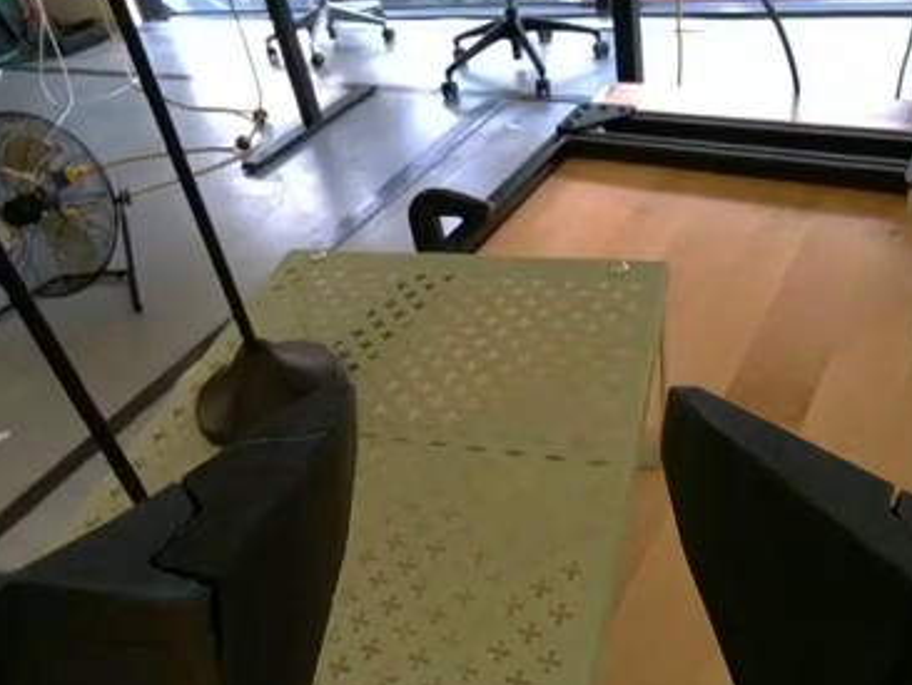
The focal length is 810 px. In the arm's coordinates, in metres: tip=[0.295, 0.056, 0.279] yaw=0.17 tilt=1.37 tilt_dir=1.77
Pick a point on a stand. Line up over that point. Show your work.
Stand: at (489, 397)
Going straight down, the gripper lands: below the picture
Error right in the picture ≈ -0.010 m
Error up in the picture ≈ 0.185 m
Picture right, in the arm's axes = (cos(yaw), sin(yaw)) = (cos(0.17), sin(0.17)) = (0.986, 0.169)
Picture up, in the arm's axes = (-sin(yaw), cos(yaw)) = (-0.169, 0.986)
Move = error right × picture right + error up × picture up = -0.010 × (0.986, 0.169) + 0.185 × (-0.169, 0.986) = (-0.041, 0.181) m
Target = tip + move = (0.295, 0.056) + (-0.041, 0.181) = (0.254, 0.237) m
Distance to move = √((-0.041)² + 0.181²) = 0.186 m
Already lined up (within 0.02 m)? 0.186 ≥ 0.02, so no
